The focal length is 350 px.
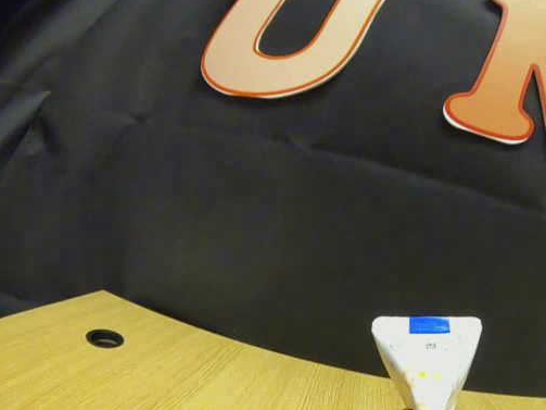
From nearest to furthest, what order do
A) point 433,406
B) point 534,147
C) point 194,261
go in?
point 433,406 → point 534,147 → point 194,261

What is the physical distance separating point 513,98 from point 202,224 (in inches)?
20.52

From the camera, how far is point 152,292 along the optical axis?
62.7cm

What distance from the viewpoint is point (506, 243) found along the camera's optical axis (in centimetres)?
39.4

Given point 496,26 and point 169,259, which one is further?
point 169,259

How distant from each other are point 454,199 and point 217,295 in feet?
1.350

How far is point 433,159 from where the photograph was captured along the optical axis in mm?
434

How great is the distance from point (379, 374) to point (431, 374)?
44.5 centimetres

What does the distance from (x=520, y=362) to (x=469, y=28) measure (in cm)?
61.4

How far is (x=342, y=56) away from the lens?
1.589 ft

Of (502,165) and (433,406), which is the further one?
(502,165)

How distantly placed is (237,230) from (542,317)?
1.634 feet

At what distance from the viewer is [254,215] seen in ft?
1.762

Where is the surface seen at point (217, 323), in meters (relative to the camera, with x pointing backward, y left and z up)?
(-0.575, 0.109, -0.220)

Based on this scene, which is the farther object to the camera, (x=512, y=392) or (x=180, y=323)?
(x=180, y=323)

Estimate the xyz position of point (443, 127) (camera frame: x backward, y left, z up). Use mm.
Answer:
(-428, -221, 129)

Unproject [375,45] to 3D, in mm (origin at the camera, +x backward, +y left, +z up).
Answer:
(-468, -123, 280)

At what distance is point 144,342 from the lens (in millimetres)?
496

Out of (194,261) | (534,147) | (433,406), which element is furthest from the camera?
(194,261)

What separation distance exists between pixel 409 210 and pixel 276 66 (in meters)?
0.333

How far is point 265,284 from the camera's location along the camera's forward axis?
53.4 cm

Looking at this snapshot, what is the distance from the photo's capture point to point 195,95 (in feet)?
1.928

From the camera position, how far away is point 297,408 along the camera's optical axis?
37.0 centimetres
